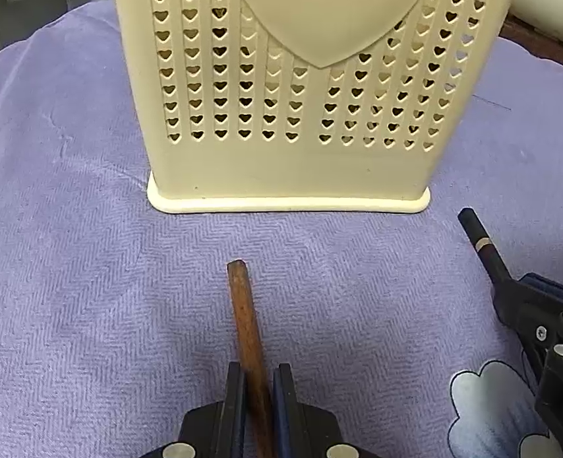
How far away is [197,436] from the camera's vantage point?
0.084 meters

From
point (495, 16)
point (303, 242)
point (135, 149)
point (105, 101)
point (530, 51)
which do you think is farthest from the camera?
point (530, 51)

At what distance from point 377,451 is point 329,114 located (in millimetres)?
116

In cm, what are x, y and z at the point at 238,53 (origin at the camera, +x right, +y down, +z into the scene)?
(-1.3, -5.7, 12.2)

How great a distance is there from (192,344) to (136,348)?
20mm

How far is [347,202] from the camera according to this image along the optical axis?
0.177 m

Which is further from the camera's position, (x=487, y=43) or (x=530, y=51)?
(x=530, y=51)

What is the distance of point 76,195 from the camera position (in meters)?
0.173

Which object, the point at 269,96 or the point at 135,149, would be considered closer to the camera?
the point at 269,96

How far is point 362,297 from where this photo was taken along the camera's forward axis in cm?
15.0

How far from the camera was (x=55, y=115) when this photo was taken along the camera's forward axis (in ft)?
0.710

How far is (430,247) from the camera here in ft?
0.556

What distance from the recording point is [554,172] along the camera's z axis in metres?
0.223

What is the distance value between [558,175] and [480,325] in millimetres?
149

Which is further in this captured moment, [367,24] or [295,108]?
[295,108]

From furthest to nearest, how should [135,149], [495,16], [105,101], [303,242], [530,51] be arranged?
[530,51] > [105,101] > [135,149] > [303,242] > [495,16]

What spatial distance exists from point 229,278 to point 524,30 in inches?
25.17

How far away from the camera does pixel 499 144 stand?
23.4 centimetres

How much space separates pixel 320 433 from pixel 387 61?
11.8 centimetres

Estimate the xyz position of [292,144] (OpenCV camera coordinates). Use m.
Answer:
(0.004, -0.032, 0.154)

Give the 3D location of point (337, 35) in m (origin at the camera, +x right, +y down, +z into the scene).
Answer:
(0.018, -0.062, 0.118)

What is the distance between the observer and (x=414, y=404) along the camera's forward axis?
0.400 feet

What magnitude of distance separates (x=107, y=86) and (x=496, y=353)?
0.264 m
